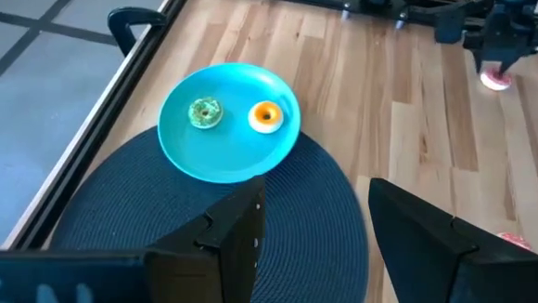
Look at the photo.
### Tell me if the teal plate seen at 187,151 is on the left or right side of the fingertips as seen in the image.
left

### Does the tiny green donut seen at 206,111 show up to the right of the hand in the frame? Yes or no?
No

